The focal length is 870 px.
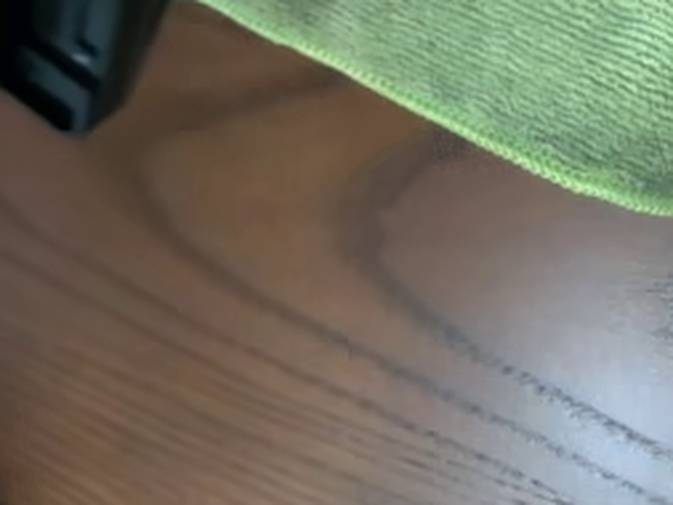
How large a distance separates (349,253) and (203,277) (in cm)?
5.9

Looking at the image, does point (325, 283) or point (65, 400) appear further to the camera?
point (65, 400)

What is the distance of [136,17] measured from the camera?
0.18 metres

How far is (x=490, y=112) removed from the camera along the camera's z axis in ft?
0.67

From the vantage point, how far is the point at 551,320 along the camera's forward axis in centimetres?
19.7

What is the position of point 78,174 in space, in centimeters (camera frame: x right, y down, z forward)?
(-8.3, -2.5, 31.2)

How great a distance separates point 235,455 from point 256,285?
5.6cm

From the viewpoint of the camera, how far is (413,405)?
0.23 m

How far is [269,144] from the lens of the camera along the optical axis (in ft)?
0.83

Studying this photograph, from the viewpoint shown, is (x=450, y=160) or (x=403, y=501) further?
(x=403, y=501)

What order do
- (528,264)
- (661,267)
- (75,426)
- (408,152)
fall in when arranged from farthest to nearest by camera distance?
(75,426) > (408,152) > (528,264) > (661,267)

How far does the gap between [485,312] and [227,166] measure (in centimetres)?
9.5

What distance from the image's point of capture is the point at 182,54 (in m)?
0.27

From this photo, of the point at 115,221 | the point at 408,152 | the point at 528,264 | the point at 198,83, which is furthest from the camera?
the point at 115,221

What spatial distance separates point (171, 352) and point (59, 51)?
127 millimetres

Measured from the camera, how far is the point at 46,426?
0.34 meters

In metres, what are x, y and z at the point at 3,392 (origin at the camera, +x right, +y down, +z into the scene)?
(-0.125, 0.055, 0.361)

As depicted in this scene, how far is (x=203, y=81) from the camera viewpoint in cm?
26.7

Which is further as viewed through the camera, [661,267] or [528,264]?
[528,264]

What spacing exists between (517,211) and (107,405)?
0.18 meters

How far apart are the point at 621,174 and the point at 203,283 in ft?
0.47

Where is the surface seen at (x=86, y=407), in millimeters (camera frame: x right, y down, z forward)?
(-86, 56, 326)

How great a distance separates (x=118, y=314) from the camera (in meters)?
0.31
